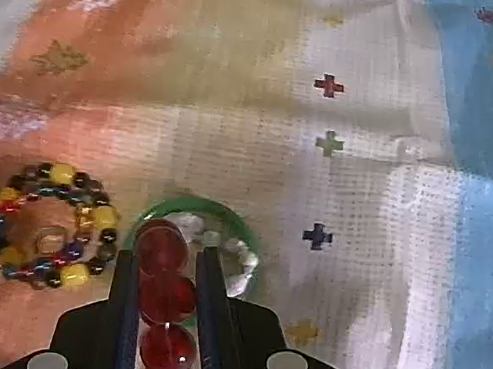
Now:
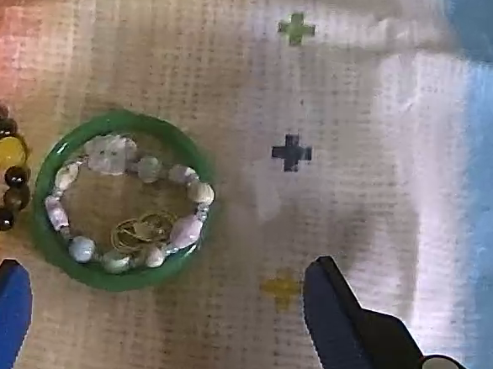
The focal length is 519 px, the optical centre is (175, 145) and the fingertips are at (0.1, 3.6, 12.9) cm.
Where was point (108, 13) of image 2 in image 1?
[188, 120]
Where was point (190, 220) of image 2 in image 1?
[238, 278]
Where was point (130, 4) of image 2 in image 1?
[205, 114]
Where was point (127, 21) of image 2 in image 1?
[201, 127]
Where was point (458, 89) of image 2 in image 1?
[451, 194]
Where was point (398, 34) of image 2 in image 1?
[407, 150]
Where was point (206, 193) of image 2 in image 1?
[252, 259]
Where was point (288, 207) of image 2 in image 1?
[312, 276]
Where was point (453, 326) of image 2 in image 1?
out of view
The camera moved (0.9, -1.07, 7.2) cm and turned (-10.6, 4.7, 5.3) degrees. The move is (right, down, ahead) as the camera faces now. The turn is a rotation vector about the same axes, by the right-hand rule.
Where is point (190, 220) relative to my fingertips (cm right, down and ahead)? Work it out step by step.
In image 1: (238, 278)
Lens distortion: too large to triangulate
Depth ≈ 18.7 cm
Right of the camera = (x - centre x) × depth / focal length = (190 - 175) × 18.7 / 519 = 0.5 cm
Down from the camera = (y - centre y) × depth / focal length = (220 - 145) × 18.7 / 519 = 2.7 cm
Offset = (right, down, depth) - fingertips = (0.5, 2.7, 18.7) - (0.1, 3.6, 12.9) = (0.4, -0.9, 5.8) cm
Would the fingertips close on that exact spot? no
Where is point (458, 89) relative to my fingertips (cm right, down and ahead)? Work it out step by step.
In image 1: (451, 194)
Lens distortion: too large to triangulate
Depth ≈ 21.1 cm
Right of the camera ≈ 12.9 cm
Down from the camera ≈ -2.5 cm
Offset = (right, down, depth) - fingertips = (12.9, -2.5, 21.1) - (0.1, 3.6, 12.9) = (12.8, -6.1, 8.2) cm
Would the fingertips close on that exact spot? no
